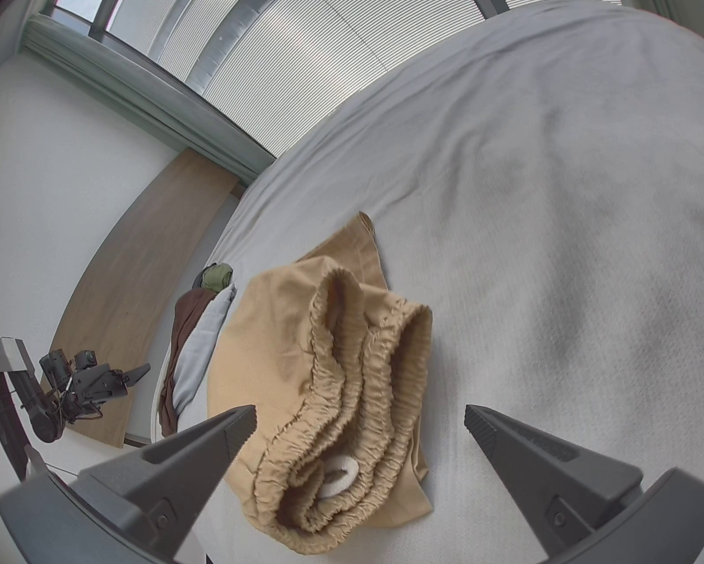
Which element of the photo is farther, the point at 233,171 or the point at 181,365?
the point at 233,171

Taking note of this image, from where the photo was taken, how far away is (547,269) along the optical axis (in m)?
0.099

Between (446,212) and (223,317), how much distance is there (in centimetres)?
45.1

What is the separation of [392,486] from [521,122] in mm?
295

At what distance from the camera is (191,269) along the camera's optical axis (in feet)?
3.132

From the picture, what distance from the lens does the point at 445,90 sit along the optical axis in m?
0.290

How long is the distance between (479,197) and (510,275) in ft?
0.236

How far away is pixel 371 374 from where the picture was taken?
11.1 centimetres

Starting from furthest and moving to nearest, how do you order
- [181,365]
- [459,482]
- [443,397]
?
1. [181,365]
2. [443,397]
3. [459,482]

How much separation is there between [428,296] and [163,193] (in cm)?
136.1

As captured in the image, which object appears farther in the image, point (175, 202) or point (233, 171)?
point (233, 171)

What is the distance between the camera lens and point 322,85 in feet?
3.021

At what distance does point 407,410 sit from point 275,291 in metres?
0.158

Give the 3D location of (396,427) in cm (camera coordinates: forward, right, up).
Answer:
(10.5, 2.3, -7.6)

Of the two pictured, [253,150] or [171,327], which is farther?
[253,150]

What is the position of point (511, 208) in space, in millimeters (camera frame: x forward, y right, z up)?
(130, 106, 50)

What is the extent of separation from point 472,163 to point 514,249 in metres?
0.102

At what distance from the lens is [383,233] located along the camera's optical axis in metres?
0.211

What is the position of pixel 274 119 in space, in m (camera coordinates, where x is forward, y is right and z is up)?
(1.070, -0.425, 0.889)

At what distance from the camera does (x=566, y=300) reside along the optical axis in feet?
0.282

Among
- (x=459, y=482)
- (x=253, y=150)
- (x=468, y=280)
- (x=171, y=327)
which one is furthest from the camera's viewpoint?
(x=253, y=150)

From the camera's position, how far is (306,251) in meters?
0.305

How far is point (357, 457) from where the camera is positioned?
3.89 inches
